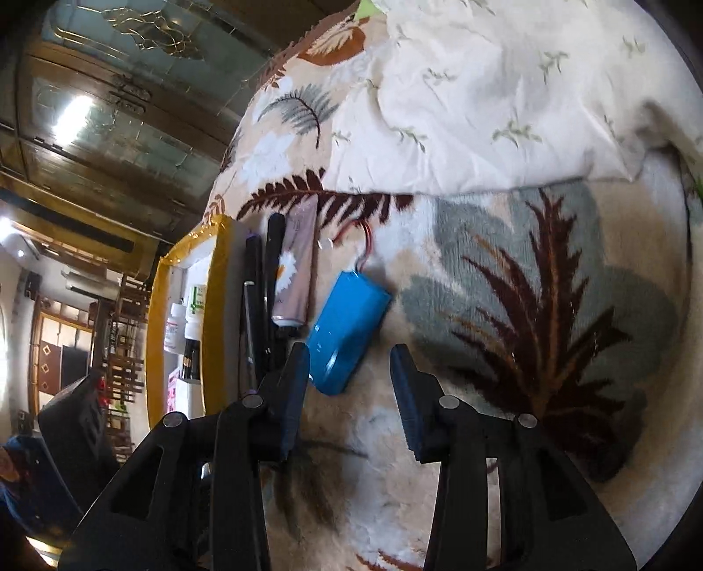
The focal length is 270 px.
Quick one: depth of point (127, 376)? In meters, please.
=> 2.338 m
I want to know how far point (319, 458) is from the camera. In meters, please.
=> 0.146 m
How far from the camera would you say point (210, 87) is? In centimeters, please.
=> 83.6 cm
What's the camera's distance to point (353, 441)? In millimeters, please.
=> 135 mm
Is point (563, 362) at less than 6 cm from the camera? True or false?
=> false
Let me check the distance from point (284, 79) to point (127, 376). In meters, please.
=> 3.561 m
